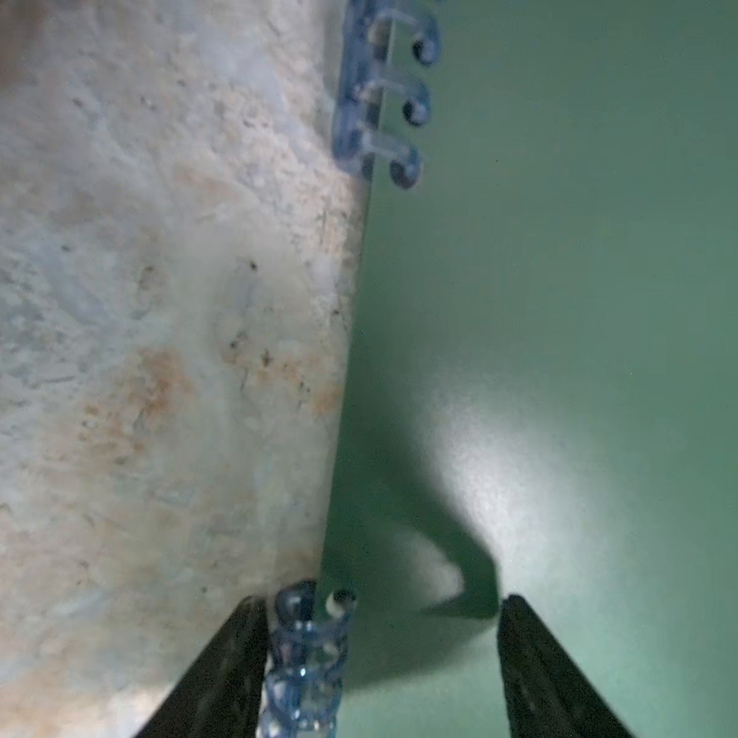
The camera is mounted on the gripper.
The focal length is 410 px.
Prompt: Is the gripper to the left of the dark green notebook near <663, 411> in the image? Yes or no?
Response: yes

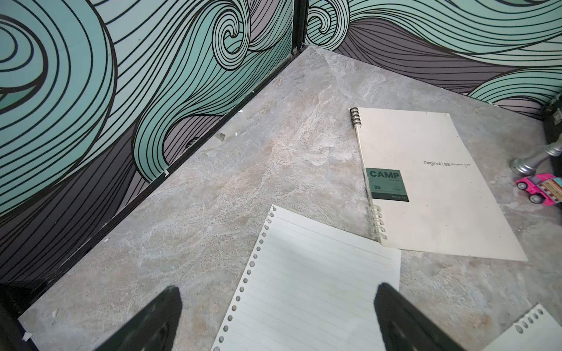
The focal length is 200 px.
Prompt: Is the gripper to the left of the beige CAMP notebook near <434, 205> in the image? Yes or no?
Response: yes

